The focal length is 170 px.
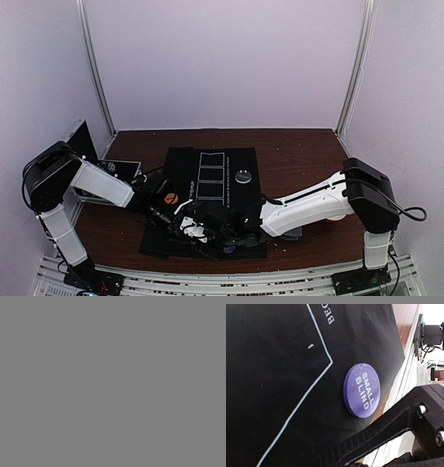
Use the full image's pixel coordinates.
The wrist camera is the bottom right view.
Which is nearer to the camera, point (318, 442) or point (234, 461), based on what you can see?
point (234, 461)

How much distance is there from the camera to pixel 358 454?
8.9cm

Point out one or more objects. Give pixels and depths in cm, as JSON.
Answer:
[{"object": "purple disc marked SMALL BLIND", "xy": [362, 390], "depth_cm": 14.4}]

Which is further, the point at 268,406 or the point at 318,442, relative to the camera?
the point at 318,442

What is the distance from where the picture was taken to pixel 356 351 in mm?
144

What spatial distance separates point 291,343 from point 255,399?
0.03m

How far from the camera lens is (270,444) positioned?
0.259 ft

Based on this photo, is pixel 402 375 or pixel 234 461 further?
pixel 402 375

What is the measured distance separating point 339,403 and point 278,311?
7.9cm

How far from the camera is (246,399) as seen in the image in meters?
0.07

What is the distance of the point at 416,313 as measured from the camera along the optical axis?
0.44 m

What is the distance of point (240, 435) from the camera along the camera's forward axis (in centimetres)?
6.5

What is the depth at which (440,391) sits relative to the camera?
0.10 m

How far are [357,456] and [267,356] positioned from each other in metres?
0.07

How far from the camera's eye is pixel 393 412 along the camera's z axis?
0.10 metres

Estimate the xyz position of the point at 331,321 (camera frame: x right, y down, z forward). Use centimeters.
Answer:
(-0.3, -4.4, 11.4)

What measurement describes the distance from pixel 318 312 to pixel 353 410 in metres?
0.08

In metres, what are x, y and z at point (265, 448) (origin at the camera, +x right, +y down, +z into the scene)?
(-0.034, 0.030, 0.076)
